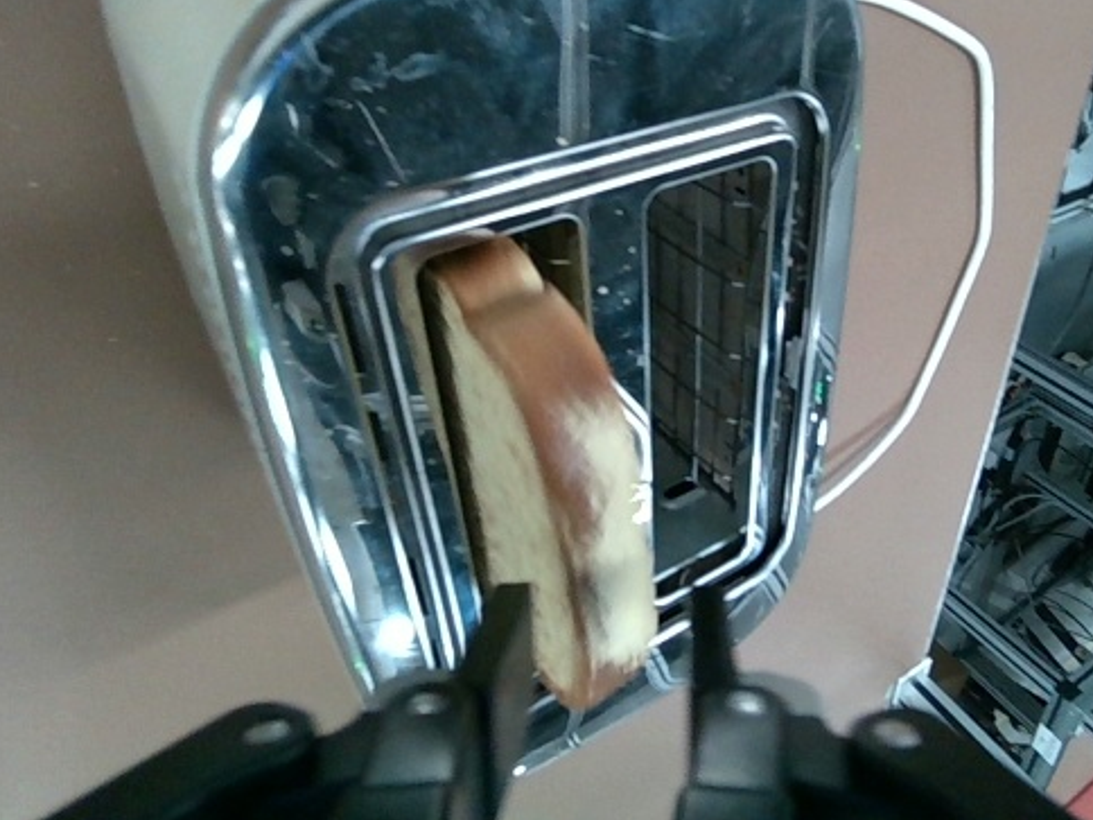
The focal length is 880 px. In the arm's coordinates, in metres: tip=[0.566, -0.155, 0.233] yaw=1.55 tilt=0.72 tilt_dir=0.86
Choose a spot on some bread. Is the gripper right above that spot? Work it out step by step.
Bread: pixel (540, 441)
Where the gripper would land: (587, 600)
Gap right in the picture ~ -0.003 m
Gap up in the picture ~ 0.037 m
Picture right, in the arm's axes = (cos(yaw), sin(yaw)) = (cos(1.55), sin(1.55)) = (0.021, 1.000)
Picture up, in the arm's axes = (-sin(yaw), cos(yaw)) = (-1.000, 0.021)
Move = gap right * picture right + gap up * picture up = -0.003 * (0.021, 1.000) + 0.037 * (-1.000, 0.021) = (-0.037, -0.002) m
New position = tip + move = (0.566, -0.155) + (-0.037, -0.002) = (0.529, -0.157) m
Distance to move = sqrt((-0.037)**2 + (-0.002)**2) = 0.037 m
Lined up (within 0.02 m)? 0.037 >= 0.02, so no
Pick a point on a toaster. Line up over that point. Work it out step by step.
Toaster: pixel (400, 46)
Where the gripper would land: (587, 600)
Gap right in the picture ~ -0.006 m
Gap up in the picture ~ 0.101 m
Picture right, in the arm's axes = (cos(yaw), sin(yaw)) = (cos(1.55), sin(1.55)) = (0.021, 1.000)
Picture up, in the arm's axes = (-sin(yaw), cos(yaw)) = (-1.000, 0.021)
Move = gap right * picture right + gap up * picture up = -0.006 * (0.021, 1.000) + 0.101 * (-1.000, 0.021) = (-0.101, -0.004) m
New position = tip + move = (0.566, -0.155) + (-0.101, -0.004) = (0.465, -0.159) m
Distance to move = sqrt((-0.101)**2 + (-0.004)**2) = 0.101 m
Lined up already (within 0.02 m)? 0.101 >= 0.02, so no
